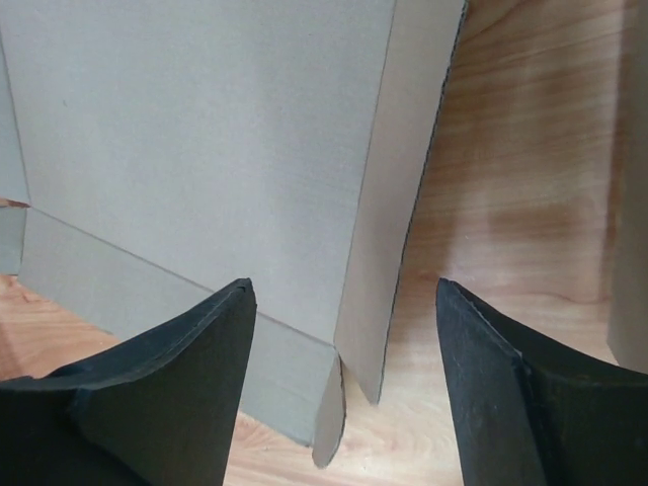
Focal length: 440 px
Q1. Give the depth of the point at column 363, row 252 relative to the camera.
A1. 0.198 m.

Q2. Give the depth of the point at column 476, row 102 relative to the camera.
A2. 0.156 m.

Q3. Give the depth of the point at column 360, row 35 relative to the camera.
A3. 0.169 m.

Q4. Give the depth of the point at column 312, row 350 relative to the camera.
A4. 0.233 m.

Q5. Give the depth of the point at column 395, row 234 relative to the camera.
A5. 0.184 m.

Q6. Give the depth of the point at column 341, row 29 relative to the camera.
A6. 0.172 m.

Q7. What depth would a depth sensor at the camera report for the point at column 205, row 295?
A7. 0.261 m.

